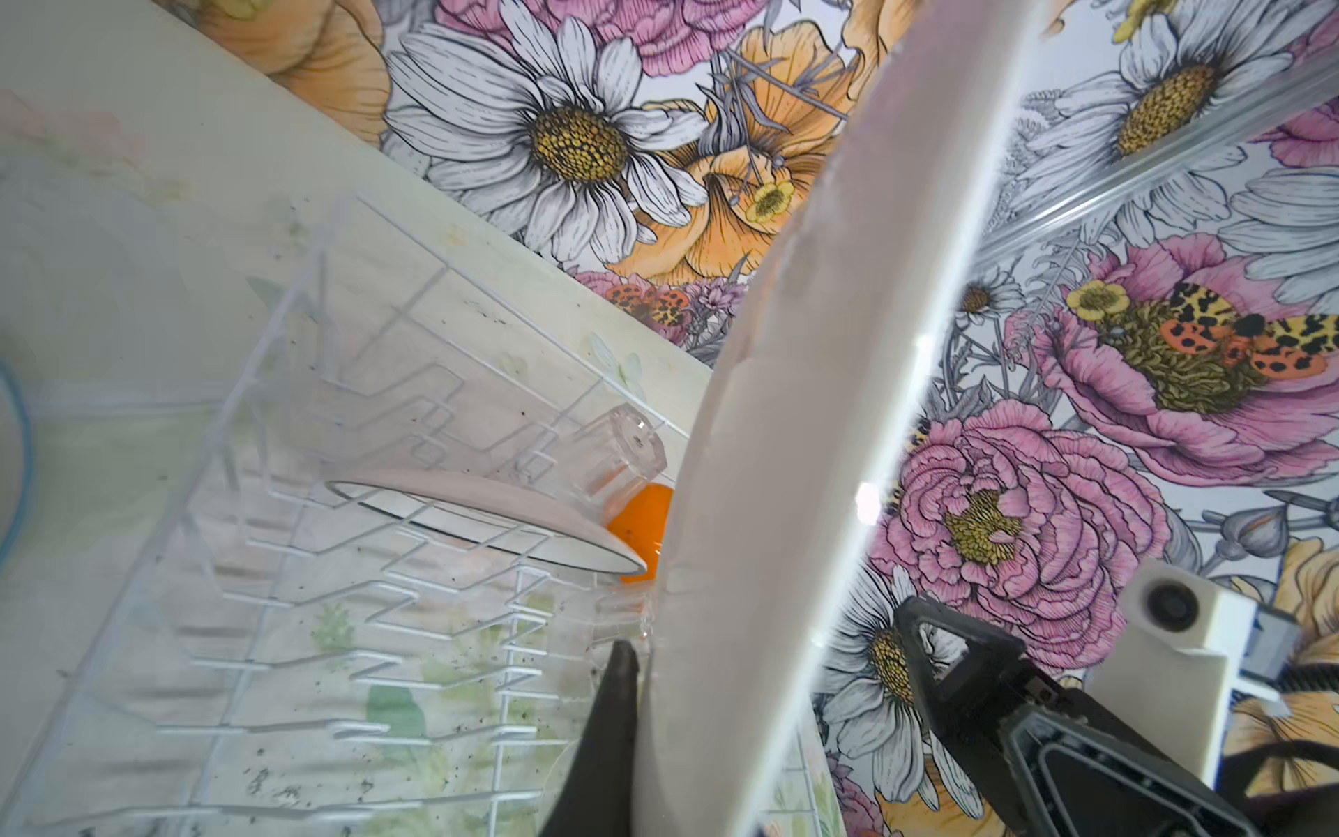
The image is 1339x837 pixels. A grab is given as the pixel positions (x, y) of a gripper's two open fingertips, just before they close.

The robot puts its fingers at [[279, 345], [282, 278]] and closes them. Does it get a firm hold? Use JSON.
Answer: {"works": false, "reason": "slips"}

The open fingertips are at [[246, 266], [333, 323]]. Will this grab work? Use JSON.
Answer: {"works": true}

